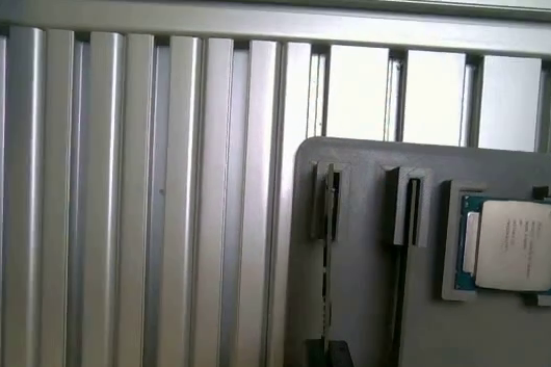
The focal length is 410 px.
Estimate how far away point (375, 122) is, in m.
0.21
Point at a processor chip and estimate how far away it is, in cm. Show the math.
Position in the image: (517, 245)
Edges: (513, 290), (521, 202)
Apparent size = √((521 - 513)² + (290 - 202)²) = 88 px
Actual size ≈ 4.1 cm
Depth = focal length × actual size / apparent size = 410 × 4.1 / 88 = 19.1 cm
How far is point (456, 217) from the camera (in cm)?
19.3
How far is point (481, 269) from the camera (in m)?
0.19
